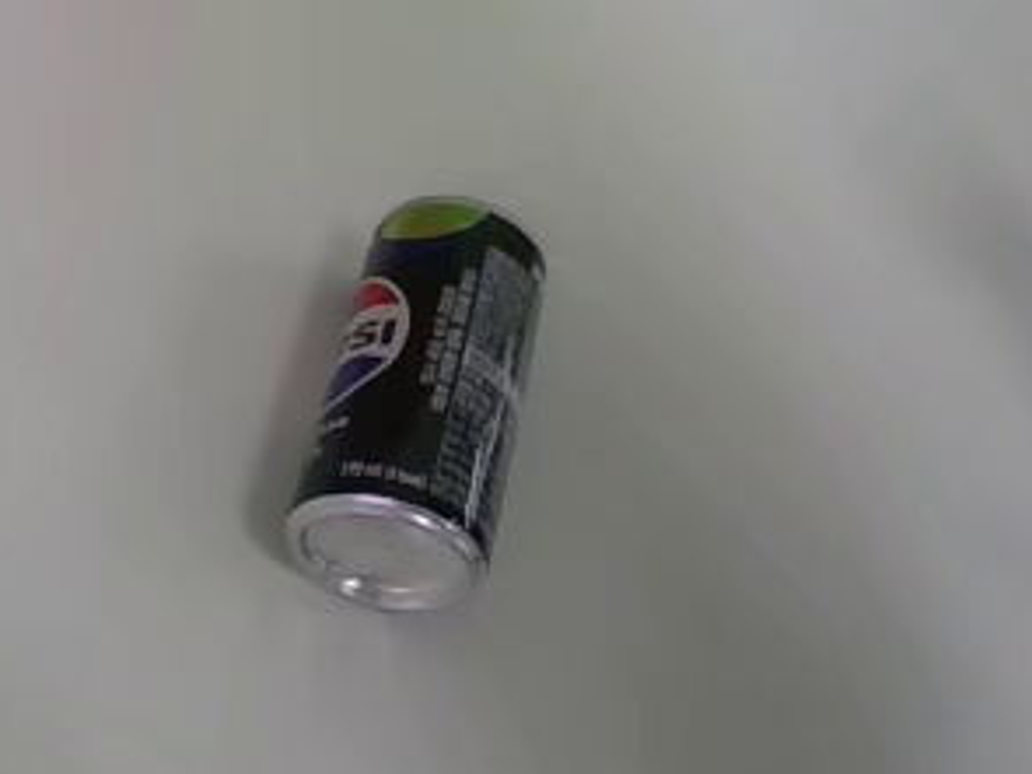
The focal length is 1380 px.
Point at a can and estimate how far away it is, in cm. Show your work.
Pixel: (421, 394)
Edge pixels: (369, 604), (482, 207)
Span in the image = sqrt((482 - 369)**2 + (604 - 207)**2) = 413 px
Real span ~ 11.3 cm
Distance from the camera = focal length * real span / span in the image = 1380 * 11.3 / 413 = 37.8 cm
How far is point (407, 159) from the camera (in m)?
0.450
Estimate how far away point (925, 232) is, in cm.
56.8
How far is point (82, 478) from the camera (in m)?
0.349
